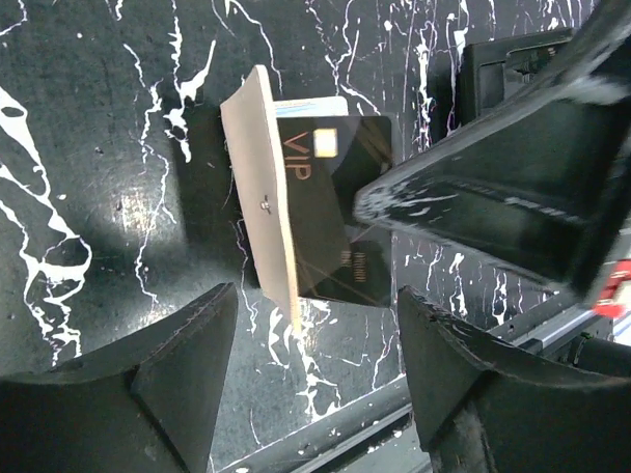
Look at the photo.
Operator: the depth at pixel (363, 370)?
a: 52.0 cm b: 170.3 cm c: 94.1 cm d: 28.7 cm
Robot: d
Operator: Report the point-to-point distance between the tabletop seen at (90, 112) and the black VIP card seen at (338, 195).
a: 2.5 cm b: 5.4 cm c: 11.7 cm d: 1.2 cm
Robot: c
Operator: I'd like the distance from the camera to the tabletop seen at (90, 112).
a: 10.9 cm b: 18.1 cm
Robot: b
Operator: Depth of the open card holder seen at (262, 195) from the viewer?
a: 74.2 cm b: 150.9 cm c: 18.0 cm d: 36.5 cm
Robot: c
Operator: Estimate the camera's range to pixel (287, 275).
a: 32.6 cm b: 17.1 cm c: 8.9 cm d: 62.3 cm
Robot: b
